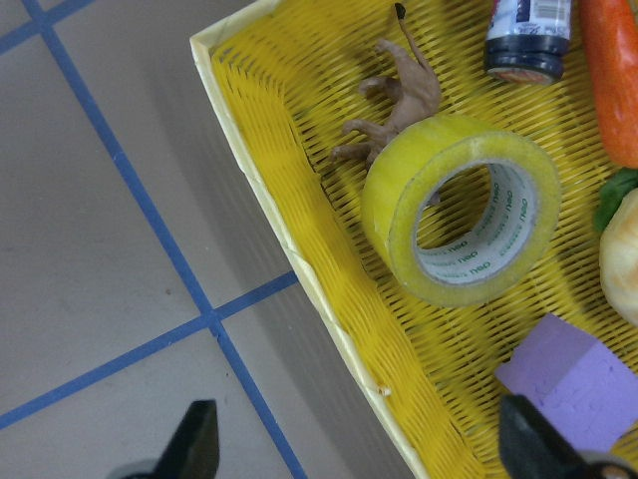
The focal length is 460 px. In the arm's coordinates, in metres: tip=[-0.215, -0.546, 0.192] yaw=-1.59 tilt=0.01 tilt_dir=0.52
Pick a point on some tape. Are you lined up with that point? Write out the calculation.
Tape: pixel (466, 271)
Going straight down, the gripper lands at: (342, 311)
Error right in the image ~ 0.081 m
Error up in the image ~ 0.021 m
Image right, in the arm's axes = (cos(yaw), sin(yaw)) = (cos(-1.59), sin(-1.59)) = (-0.019, -1.000)
Image up, in the arm's axes = (-sin(yaw), cos(yaw)) = (1.000, -0.019)
Move = error right * image right + error up * image up = 0.081 * (-0.019, -1.000) + 0.021 * (1.000, -0.019) = (0.019, -0.081) m
New position = tip + move = (-0.215, -0.546) + (0.019, -0.081) = (-0.196, -0.627) m
Length of the move = sqrt(0.019**2 + (-0.081)**2) = 0.083 m
Lined up (within 0.02 m)? 0.083 >= 0.02, so no
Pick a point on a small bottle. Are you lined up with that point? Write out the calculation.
Small bottle: pixel (528, 34)
Going straight down, the gripper lands at: (342, 311)
Error right in the image ~ 0.113 m
Error up in the image ~ 0.163 m
Image right, in the arm's axes = (cos(yaw), sin(yaw)) = (cos(-1.59), sin(-1.59)) = (-0.019, -1.000)
Image up, in the arm's axes = (-sin(yaw), cos(yaw)) = (1.000, -0.019)
Move = error right * image right + error up * image up = 0.113 * (-0.019, -1.000) + 0.163 * (1.000, -0.019) = (0.161, -0.116) m
New position = tip + move = (-0.215, -0.546) + (0.161, -0.116) = (-0.054, -0.662) m
Length of the move = sqrt(0.161**2 + (-0.116)**2) = 0.198 m
Lined up (within 0.02 m)? 0.198 >= 0.02, so no
